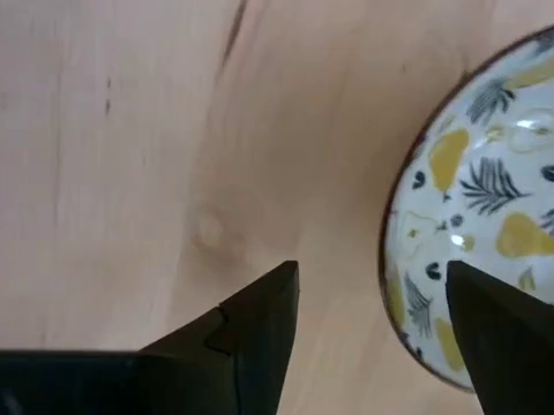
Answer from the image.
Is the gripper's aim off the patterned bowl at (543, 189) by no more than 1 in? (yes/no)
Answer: No
